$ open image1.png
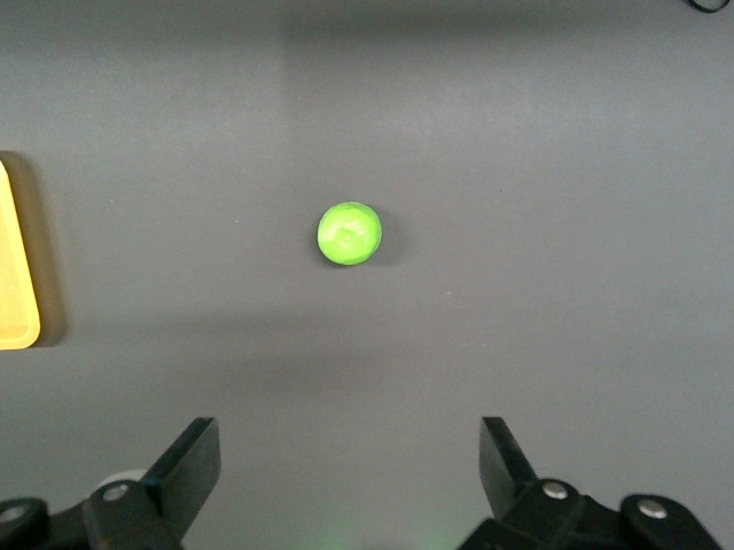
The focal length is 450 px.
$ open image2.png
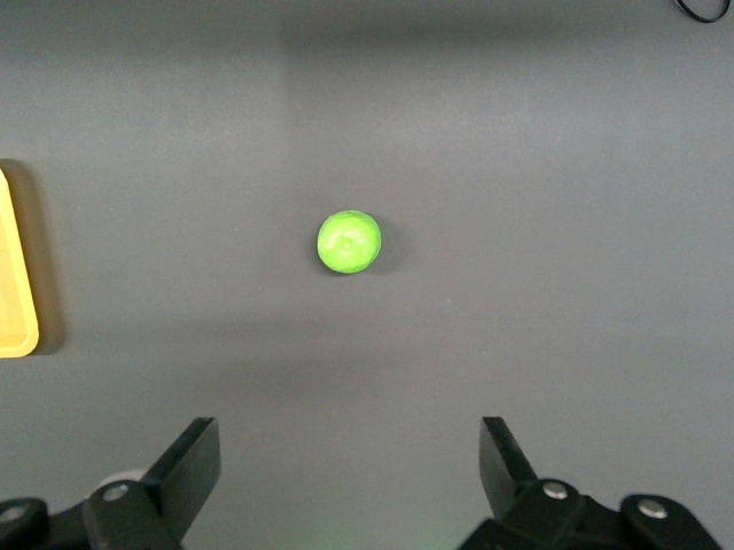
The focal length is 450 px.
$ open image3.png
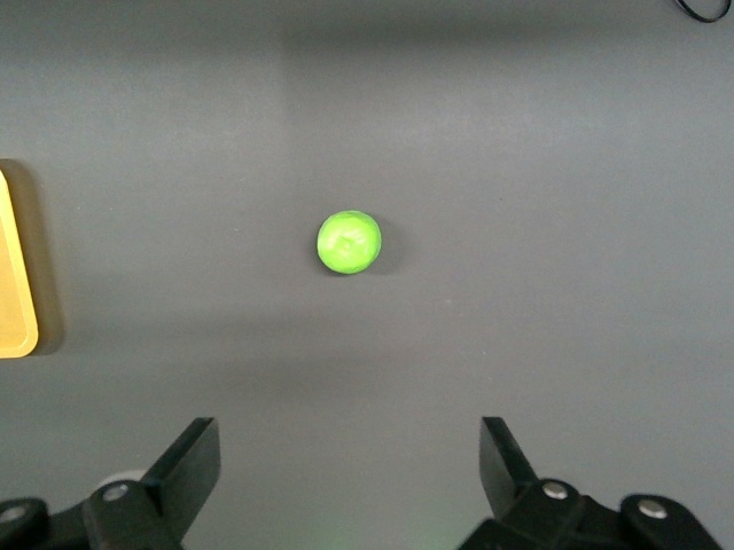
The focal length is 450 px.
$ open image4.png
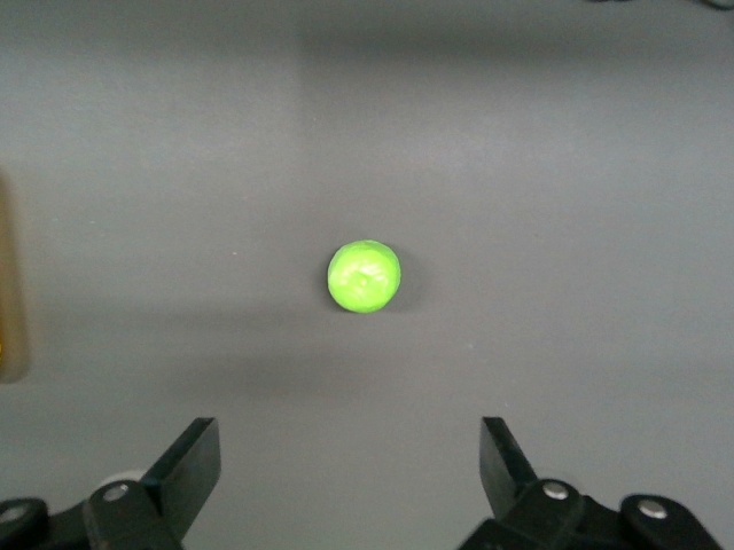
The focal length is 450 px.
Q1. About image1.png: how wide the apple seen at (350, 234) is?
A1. Looks like 0.077 meters.

